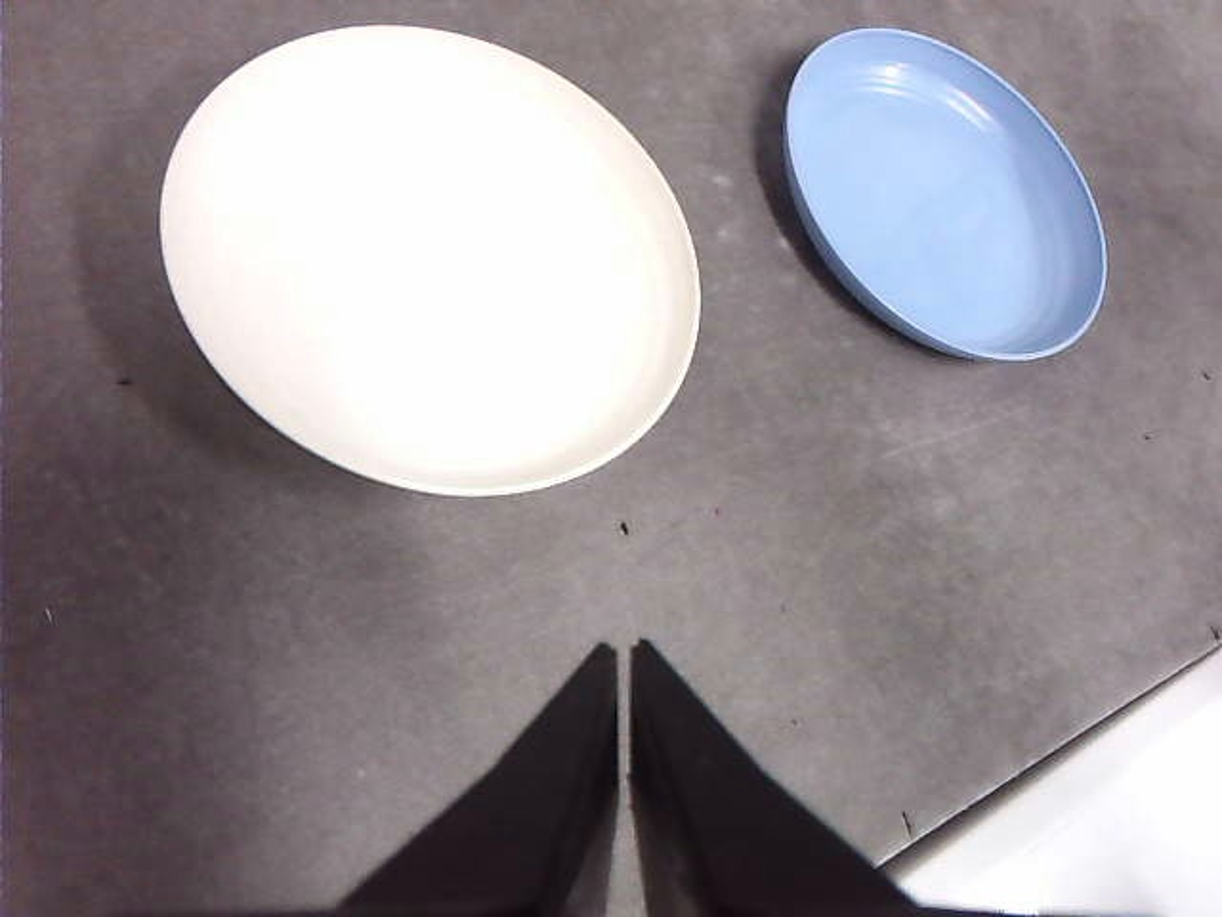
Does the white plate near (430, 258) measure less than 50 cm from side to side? Yes.
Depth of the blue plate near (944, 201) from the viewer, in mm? The blue plate near (944, 201) sits about 481 mm away.
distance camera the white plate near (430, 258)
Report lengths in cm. Depth: 35.0 cm.
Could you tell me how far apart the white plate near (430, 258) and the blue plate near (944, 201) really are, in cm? 29.3 cm
